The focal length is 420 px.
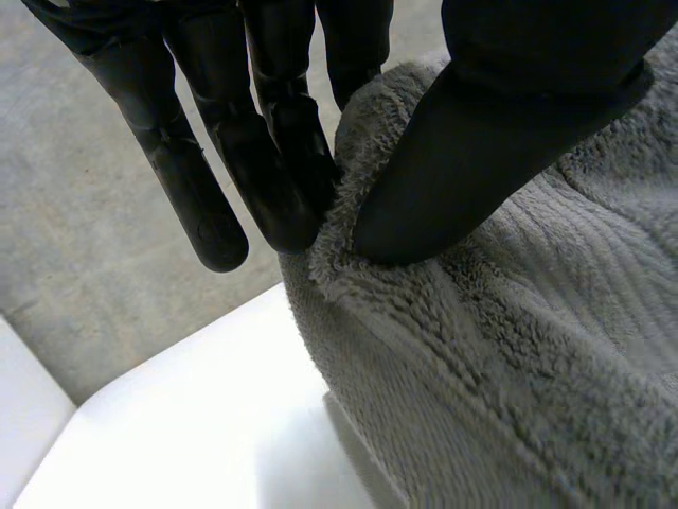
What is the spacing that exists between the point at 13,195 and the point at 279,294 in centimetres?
33.5

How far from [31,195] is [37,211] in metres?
0.019

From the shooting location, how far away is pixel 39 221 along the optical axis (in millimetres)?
498

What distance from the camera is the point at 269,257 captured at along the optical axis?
58.0 centimetres

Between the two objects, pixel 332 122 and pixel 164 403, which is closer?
pixel 164 403

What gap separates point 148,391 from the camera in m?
0.455

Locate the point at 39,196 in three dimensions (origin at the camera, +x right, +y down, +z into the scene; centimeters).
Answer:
(-36.0, -7.3, 49.4)

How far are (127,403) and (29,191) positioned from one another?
278 millimetres

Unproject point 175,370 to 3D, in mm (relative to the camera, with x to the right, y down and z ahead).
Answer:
(-190, 130, 478)

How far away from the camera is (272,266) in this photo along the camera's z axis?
1.912ft

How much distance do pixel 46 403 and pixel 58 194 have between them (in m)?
0.246

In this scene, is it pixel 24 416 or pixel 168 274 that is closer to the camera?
pixel 24 416

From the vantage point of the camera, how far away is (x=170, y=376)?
1.538 feet

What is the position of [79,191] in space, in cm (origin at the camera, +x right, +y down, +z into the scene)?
(-31.8, -8.1, 50.4)

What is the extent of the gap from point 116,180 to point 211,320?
0.709 feet

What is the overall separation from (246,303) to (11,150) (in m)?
0.328

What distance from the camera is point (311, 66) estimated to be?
1.813 ft

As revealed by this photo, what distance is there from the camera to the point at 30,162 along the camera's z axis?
48.5 centimetres

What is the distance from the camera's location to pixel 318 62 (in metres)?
0.554

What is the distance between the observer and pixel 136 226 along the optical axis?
0.528m

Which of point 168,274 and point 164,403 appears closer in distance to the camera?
point 164,403
